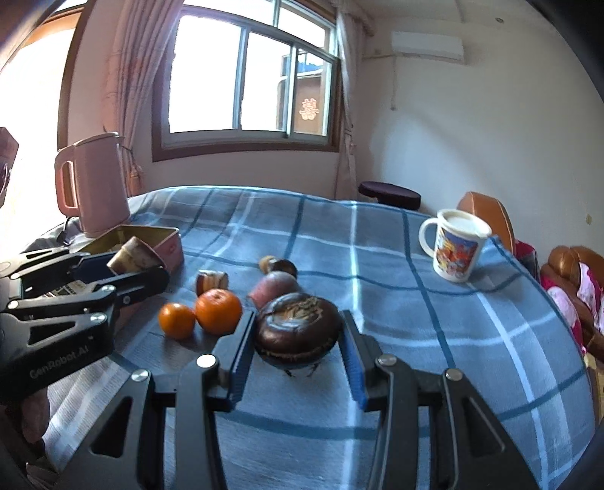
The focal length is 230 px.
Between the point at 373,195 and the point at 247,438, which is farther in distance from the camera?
the point at 373,195

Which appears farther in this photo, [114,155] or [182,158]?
[182,158]

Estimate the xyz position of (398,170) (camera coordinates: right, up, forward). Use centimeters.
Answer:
(114.1, 96.8, 224.3)

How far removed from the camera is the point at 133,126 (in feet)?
2.50

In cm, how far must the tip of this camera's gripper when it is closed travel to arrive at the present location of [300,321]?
3.1

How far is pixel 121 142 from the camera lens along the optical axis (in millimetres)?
381

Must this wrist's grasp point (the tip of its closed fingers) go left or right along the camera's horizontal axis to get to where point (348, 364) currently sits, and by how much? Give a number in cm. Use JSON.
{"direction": "right", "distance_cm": 2.1}

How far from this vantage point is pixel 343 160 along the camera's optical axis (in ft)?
7.64

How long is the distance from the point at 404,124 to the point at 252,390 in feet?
8.77

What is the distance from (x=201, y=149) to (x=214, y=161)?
13.5 cm

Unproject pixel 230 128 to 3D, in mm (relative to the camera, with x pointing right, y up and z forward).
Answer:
(-443, 892, 1370)

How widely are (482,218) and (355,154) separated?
6.163 ft

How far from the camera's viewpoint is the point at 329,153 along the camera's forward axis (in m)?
2.20

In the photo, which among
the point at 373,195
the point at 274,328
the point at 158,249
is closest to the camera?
the point at 274,328

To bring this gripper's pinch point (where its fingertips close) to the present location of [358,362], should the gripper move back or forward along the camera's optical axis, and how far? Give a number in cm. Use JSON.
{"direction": "back", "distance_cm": 5.6}

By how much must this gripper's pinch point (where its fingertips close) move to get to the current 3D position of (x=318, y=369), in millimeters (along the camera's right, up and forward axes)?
(20, -60, 53)

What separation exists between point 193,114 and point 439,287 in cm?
154.3

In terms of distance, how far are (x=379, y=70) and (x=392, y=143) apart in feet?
3.06

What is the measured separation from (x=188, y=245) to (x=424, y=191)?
246.4 cm

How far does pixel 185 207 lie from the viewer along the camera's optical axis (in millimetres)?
463

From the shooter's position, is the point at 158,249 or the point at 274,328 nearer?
the point at 274,328

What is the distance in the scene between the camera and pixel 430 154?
1928 mm

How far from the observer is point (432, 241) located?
14.85 inches

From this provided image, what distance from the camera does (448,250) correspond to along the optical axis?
0.30 m

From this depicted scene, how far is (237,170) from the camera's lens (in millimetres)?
1486

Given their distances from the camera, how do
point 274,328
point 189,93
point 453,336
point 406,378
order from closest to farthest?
point 406,378
point 274,328
point 453,336
point 189,93

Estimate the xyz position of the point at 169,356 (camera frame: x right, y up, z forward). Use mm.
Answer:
(-115, -91, 177)
